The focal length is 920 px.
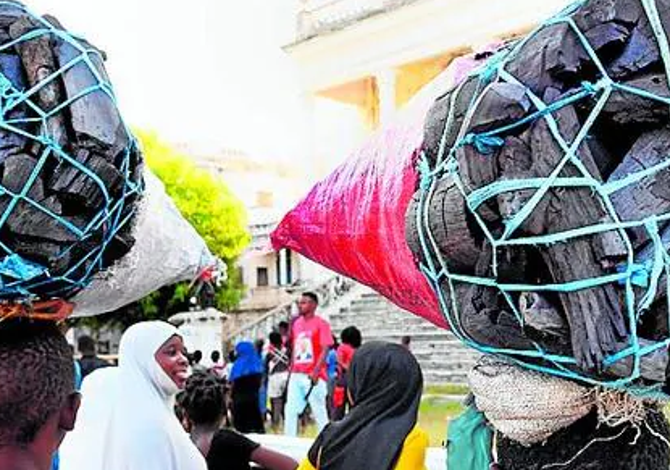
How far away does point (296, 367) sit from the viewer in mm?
10146

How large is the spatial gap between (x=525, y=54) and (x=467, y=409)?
5.23 ft

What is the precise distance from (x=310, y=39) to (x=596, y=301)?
26.2 meters

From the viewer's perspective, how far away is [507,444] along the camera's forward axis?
1.45 meters

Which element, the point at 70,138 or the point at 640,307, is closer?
the point at 640,307

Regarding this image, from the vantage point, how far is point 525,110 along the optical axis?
1235mm

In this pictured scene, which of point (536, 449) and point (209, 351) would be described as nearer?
point (536, 449)

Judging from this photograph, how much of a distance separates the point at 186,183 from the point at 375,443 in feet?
81.3

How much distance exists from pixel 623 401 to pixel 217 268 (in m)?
1.06

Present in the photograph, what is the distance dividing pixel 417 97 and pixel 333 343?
8.87 metres

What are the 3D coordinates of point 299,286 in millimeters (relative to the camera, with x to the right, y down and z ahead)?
(-1036, 1504, 26659)

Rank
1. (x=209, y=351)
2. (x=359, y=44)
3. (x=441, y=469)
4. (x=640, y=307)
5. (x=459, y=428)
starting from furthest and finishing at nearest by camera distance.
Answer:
(x=359, y=44) > (x=209, y=351) > (x=441, y=469) > (x=459, y=428) > (x=640, y=307)

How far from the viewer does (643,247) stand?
1.18 m

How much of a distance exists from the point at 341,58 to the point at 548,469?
84.3ft

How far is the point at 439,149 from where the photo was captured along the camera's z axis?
1.41 m

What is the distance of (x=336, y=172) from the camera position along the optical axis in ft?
6.80

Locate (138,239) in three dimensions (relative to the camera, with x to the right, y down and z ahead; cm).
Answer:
(-38, 1, 176)

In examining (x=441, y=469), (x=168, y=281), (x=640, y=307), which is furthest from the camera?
(x=441, y=469)

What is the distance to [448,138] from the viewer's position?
1386mm

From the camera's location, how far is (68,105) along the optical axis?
4.95 feet

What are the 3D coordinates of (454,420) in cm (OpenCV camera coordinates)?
(36, 56, 277)

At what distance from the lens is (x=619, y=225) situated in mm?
1171

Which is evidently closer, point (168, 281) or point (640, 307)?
point (640, 307)
